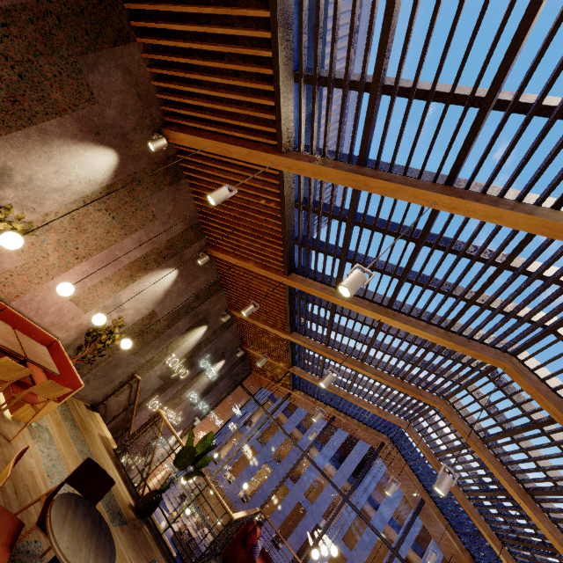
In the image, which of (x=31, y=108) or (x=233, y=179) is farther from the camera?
(x=233, y=179)

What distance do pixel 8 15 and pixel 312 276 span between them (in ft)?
17.5

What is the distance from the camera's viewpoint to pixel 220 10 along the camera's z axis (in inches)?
117

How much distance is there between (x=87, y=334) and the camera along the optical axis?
18.2ft

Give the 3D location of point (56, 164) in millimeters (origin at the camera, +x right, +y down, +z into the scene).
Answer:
(-3022, -1579, 3785)

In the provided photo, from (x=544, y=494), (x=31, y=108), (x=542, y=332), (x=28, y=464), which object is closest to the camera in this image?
(x=31, y=108)

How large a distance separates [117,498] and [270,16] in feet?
23.7

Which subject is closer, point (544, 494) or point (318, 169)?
point (318, 169)

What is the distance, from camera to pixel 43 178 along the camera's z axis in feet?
12.4

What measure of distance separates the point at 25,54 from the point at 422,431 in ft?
38.5

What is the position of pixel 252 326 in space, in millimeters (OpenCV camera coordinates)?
(-933, 1479, 9188)

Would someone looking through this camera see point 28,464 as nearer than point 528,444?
Yes

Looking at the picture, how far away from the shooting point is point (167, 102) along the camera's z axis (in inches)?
171

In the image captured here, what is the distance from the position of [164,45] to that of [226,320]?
256 inches

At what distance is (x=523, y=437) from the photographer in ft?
17.3

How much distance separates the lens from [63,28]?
3170mm

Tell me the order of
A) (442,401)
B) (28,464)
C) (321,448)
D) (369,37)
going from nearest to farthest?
(369,37) → (28,464) → (442,401) → (321,448)

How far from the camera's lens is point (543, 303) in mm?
3812

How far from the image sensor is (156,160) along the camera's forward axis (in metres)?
4.71

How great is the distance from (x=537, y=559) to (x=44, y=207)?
1186 cm

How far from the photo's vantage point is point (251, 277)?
683cm

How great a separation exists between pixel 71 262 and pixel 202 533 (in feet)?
98.7

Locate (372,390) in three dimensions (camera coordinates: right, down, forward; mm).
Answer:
(2850, 3401, 8812)
